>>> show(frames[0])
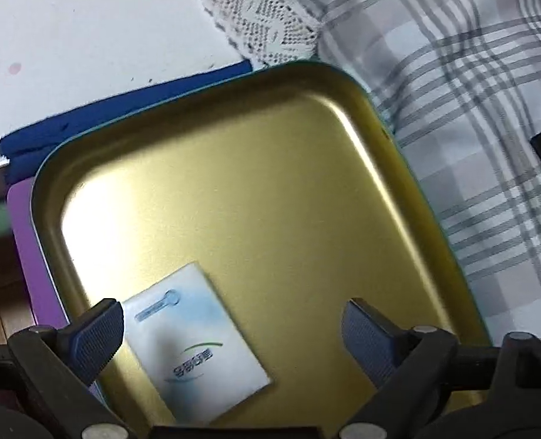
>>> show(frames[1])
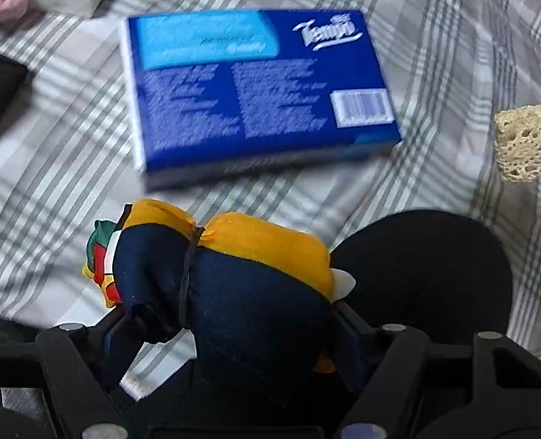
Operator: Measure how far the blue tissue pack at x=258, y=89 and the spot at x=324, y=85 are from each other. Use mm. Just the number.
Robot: 39
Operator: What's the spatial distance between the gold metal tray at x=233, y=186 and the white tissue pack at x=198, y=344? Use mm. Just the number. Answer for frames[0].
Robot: 94
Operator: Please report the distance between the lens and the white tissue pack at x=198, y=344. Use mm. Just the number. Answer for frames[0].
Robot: 196
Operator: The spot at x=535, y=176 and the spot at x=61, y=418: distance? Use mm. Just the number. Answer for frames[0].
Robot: 247
